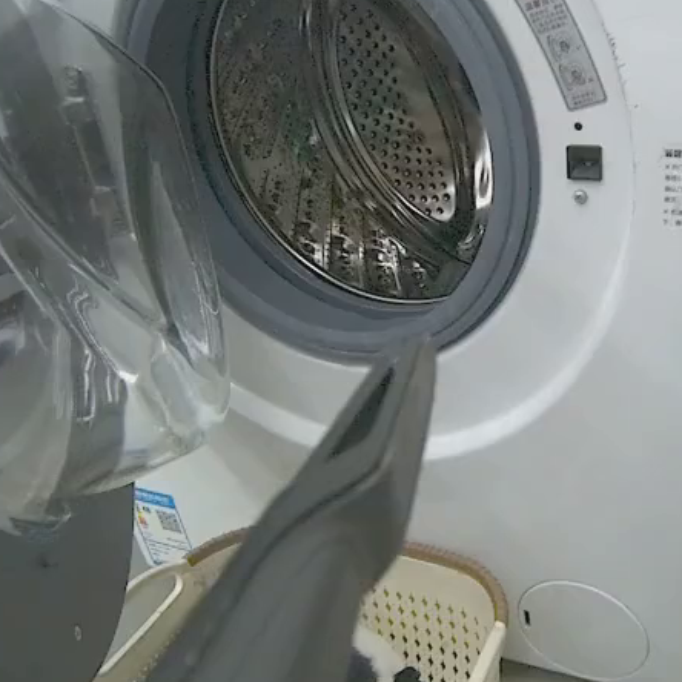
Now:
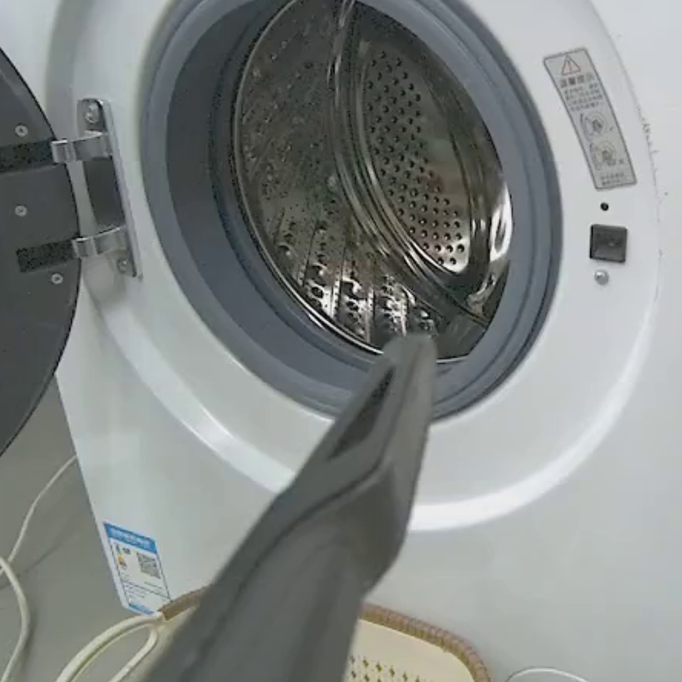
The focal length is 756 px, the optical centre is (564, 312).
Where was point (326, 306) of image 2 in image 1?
[318, 260]
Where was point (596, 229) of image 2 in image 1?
[572, 150]
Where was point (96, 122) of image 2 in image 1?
[77, 88]
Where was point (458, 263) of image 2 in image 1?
[445, 212]
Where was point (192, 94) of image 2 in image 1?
[168, 52]
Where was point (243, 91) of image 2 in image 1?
[217, 47]
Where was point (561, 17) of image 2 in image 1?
out of view
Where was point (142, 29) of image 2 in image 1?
out of view
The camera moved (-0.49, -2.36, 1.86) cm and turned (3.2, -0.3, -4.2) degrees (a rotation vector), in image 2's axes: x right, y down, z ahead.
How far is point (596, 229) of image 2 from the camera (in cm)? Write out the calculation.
Same point in image 1: (572, 150)
Lens distortion: small
With the camera's turn undone = (572, 150) rotated by (-3.2, 0.3, 4.2) degrees = (586, 195)
Shift in y = 195 - 229 = -34 px
Pixels from centre = 195 - 312 = -117 px
Depth = (focal length · move down - pixels from centre · move ahead) / shift = (756 · (-2.36) - (-117) · 1.86) / (-34) = (-1784.16 - (-217.62)) / (-34) = -1566.54 / (-34) = 46.1 cm
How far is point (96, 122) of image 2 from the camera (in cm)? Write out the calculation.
Same point in image 1: (77, 88)
Lens distortion: too large to triangulate
Depth by eye ≈ 56.4 cm
